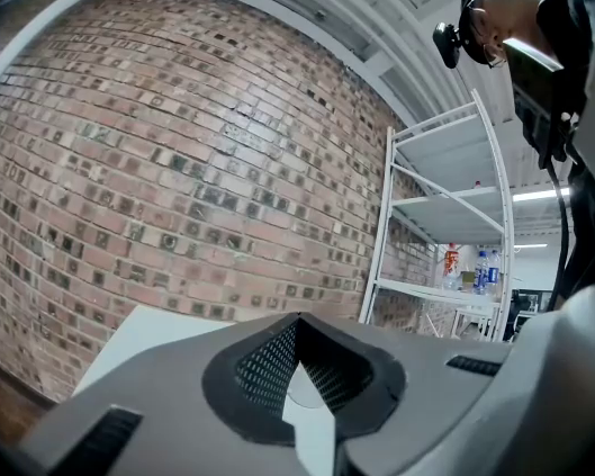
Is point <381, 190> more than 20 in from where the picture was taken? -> Yep.
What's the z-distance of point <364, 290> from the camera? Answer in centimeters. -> 87.0
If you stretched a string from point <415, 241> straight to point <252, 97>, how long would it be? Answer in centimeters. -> 141.6
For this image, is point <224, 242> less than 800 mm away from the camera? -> Yep.
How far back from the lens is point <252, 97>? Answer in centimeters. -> 55.0
